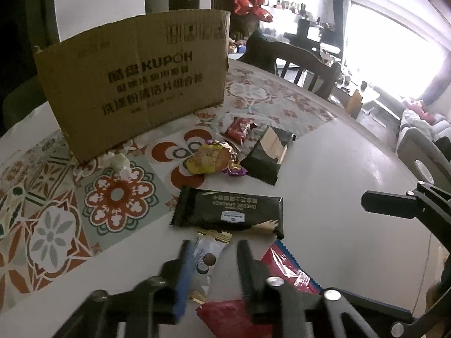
**Any small white sachet in view? Return a boolean.**
true

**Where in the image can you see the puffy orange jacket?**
The camera can't see the puffy orange jacket from here.

**At which pixel can you see a cardboard box, and how far away, in centimetres?**
133,87, 17.1 cm

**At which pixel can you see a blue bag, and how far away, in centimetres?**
I can't tell, because I don't see any blue bag.

**Point to a black cracker pack, then give the depth in centimetres.**
228,212, 15.2 cm

**Locate a red packet and estimate the distance from the camera (centimetres).**
242,331, 9.6 cm

